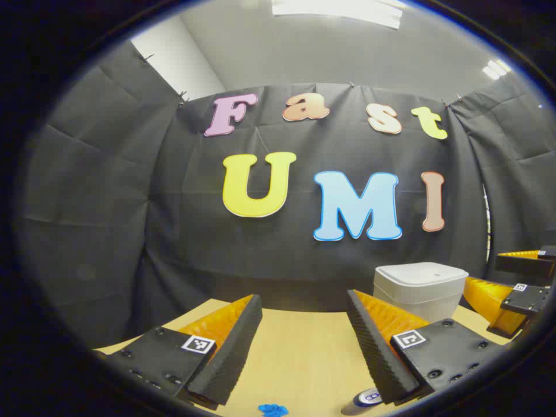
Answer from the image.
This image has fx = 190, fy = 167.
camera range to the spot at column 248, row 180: 0.84 metres
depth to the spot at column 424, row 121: 0.77 metres
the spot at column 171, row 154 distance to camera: 0.93 metres
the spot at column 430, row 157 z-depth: 0.75 metres
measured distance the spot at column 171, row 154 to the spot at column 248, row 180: 0.55 metres
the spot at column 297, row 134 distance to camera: 0.85 metres
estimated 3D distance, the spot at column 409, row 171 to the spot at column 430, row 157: 0.22 metres
